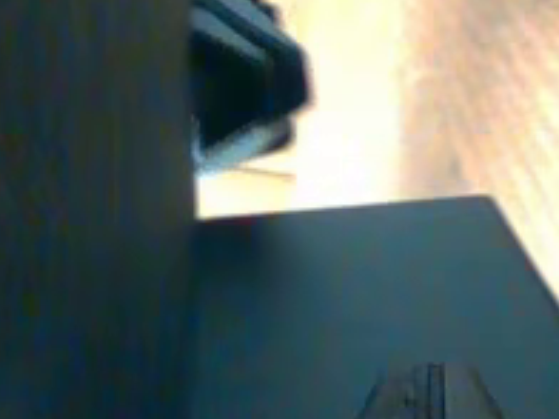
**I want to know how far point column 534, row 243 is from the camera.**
roughly 297 millimetres

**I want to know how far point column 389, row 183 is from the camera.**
roughly 536 millimetres

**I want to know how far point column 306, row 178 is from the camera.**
roughly 935 millimetres

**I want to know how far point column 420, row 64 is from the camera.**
roughly 476 millimetres

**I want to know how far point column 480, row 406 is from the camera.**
roughly 86 millimetres

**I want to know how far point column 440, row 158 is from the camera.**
roughly 426 millimetres

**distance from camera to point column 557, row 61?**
roughly 284 millimetres

